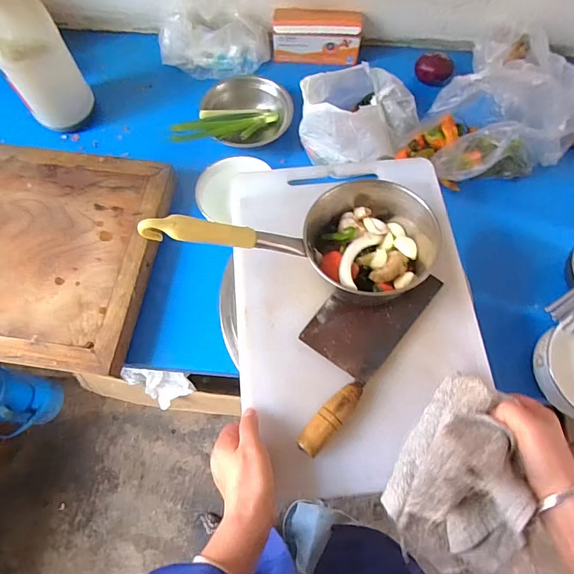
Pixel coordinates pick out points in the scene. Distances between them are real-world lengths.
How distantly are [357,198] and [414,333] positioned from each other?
7.72 inches

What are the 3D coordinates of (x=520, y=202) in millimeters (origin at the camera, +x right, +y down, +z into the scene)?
(431, -156, 757)

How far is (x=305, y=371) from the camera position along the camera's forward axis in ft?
1.68

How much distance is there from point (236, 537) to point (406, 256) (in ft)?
1.23

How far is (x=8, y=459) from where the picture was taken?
4.037ft

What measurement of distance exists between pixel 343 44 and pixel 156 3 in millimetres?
386

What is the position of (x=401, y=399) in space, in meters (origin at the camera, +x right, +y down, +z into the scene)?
(0.142, 0.139, 0.508)

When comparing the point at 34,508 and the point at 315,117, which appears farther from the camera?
the point at 34,508

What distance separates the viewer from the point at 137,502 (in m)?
1.22

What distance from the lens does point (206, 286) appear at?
0.72 metres

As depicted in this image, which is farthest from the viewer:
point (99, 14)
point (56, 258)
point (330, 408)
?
point (99, 14)

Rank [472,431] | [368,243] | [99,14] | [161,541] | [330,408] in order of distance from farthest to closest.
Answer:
1. [161,541]
2. [99,14]
3. [368,243]
4. [330,408]
5. [472,431]

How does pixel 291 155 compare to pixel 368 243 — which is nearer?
pixel 368 243

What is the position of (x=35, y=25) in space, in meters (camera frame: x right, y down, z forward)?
(-0.397, -0.413, 0.650)

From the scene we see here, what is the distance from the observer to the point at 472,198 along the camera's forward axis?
76.0 cm

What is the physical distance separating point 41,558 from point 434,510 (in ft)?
4.10

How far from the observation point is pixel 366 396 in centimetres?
50.0

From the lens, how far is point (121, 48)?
887 mm

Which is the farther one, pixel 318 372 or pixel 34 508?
pixel 34 508

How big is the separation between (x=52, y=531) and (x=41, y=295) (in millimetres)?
929

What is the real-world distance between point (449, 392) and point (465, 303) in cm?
13.4

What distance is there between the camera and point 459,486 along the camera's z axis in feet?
1.22

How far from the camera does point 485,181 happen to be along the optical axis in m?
0.76
